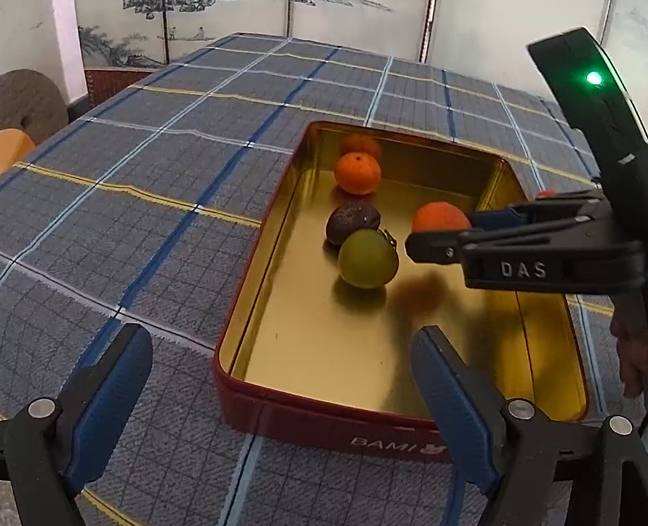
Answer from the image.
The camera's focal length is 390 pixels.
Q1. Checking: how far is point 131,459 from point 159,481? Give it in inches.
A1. about 0.7 in

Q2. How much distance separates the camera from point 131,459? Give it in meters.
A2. about 0.155 m

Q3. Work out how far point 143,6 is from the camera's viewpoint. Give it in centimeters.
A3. about 111.6 cm

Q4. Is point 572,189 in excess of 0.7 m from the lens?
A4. no

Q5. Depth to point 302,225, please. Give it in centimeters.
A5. about 28.5 cm

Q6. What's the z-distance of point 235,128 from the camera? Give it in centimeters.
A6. about 38.4 cm

